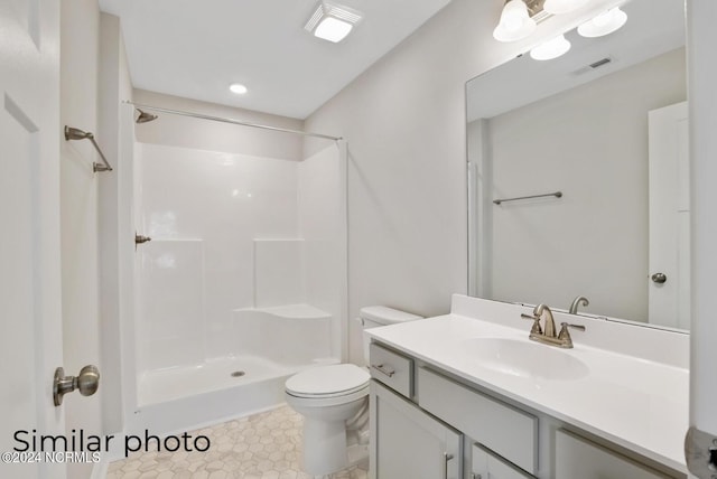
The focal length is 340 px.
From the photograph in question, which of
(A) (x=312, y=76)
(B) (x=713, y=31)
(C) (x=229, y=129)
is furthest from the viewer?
(C) (x=229, y=129)

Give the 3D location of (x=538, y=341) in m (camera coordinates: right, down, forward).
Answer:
(0.63, 0.36, 1.19)

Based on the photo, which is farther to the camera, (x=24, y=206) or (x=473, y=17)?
(x=473, y=17)

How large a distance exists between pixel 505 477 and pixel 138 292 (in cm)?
262

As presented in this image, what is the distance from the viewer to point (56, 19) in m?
0.71

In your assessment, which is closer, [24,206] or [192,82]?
[24,206]

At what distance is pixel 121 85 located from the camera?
1950 mm

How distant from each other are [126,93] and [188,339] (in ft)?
6.23

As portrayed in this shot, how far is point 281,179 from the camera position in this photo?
10.9 ft

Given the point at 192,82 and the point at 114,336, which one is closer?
the point at 114,336

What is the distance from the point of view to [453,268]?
169 centimetres

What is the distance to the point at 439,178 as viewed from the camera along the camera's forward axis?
1758 mm

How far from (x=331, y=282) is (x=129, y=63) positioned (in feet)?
6.90

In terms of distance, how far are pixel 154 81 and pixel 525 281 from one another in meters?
2.84

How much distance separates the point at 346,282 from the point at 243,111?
1844mm

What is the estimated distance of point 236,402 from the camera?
230 centimetres

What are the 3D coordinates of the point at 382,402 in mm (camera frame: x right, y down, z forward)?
(92, 626, 1298)

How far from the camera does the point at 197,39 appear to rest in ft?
6.61

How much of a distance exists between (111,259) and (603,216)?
2.32 meters

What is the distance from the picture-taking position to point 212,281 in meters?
2.96

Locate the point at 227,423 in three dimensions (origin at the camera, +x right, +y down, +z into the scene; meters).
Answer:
(-0.86, 1.21, 2.22)

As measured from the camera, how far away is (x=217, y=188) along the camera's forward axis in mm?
3014

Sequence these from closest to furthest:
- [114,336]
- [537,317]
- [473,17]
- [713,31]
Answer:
[713,31] → [537,317] → [473,17] → [114,336]
